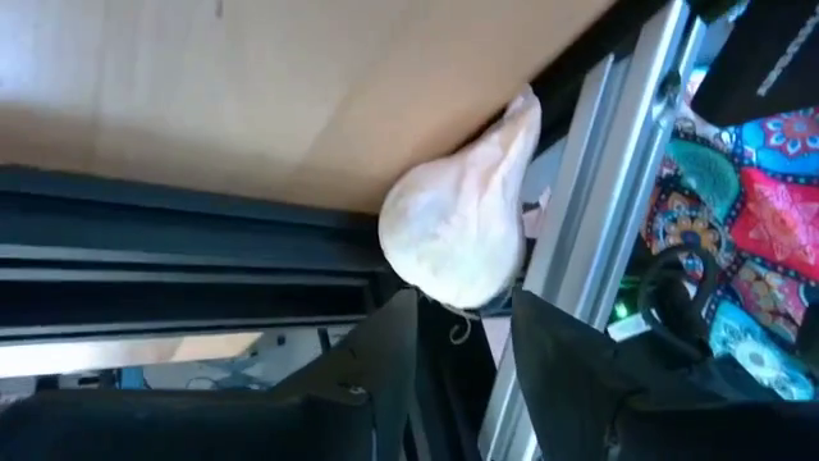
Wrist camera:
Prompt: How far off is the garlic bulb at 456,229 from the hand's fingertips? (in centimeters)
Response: Approximately 2.9 cm

